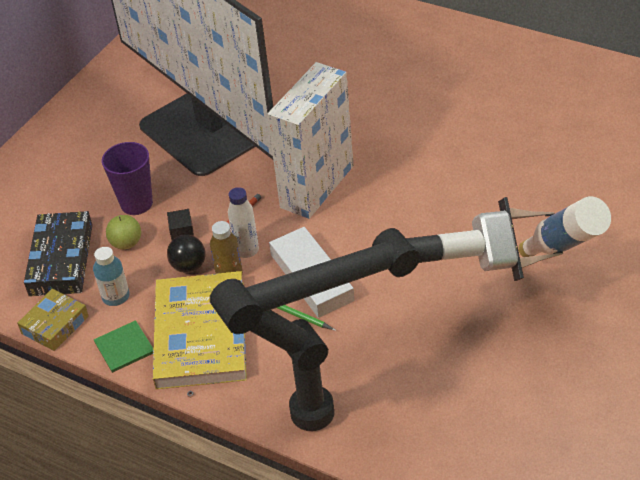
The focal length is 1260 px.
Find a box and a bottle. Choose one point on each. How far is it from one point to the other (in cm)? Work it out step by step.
Box: pixel (58, 253), depth ≈ 219.7 cm
Bottle: pixel (225, 249), depth ≈ 211.1 cm
Offset across the image ≈ 29.7 cm
Depth offset = 219.7 - 211.1 = 8.6 cm
Straight-line distance = √(offset across the image² + depth offset²) = √(29.7² + 8.6²) = 30.9 cm
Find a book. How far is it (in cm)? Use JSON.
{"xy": [194, 335], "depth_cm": 205.6}
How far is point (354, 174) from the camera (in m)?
2.335
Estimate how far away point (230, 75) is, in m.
2.210
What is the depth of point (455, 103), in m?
2.455
